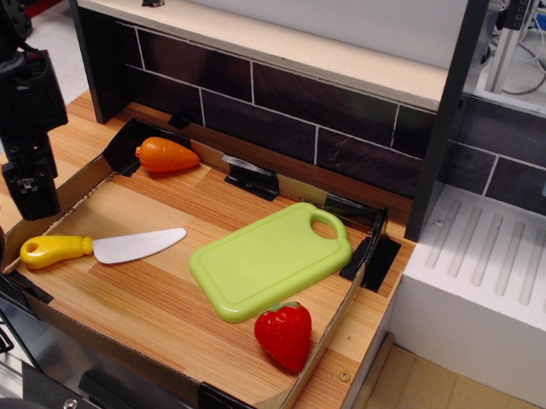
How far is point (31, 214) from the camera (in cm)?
37.6
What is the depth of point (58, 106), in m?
0.359
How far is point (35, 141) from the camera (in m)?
0.347
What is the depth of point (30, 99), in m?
0.349
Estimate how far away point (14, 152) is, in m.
0.332
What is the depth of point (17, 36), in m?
0.334
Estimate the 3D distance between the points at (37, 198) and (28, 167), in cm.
3.2
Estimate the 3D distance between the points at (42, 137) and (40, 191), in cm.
6.1
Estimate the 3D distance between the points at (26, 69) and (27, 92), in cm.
1.6
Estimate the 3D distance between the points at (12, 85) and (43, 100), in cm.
2.0
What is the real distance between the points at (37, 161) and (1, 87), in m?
0.052
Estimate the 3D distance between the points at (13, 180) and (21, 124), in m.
0.039
